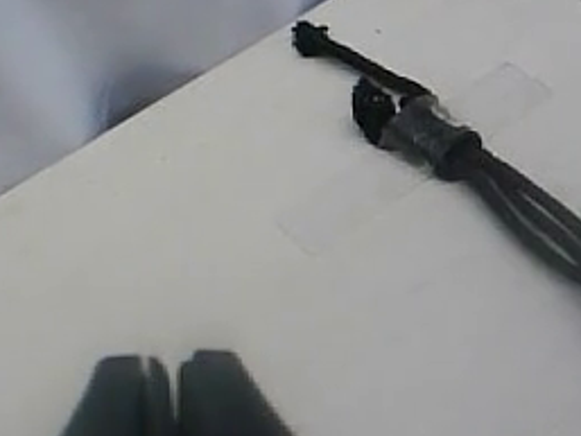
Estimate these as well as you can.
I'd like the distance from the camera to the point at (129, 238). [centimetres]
52.0
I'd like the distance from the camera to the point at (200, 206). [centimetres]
52.7
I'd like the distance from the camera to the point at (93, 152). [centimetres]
56.0
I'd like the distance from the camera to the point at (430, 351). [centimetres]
46.0
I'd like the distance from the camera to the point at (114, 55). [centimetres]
55.1
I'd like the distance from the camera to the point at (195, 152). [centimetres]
54.9
